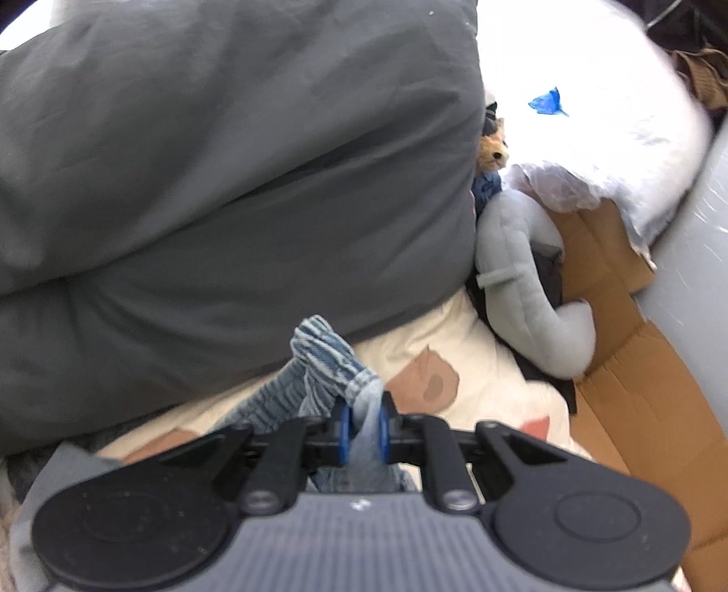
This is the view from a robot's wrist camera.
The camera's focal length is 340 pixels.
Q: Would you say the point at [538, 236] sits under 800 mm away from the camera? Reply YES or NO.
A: YES.
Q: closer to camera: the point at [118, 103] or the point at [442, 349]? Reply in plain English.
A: The point at [118, 103], by the look of it.
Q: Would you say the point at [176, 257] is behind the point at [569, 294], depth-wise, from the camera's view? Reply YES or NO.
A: NO.
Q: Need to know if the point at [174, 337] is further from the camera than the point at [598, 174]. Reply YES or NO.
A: NO.
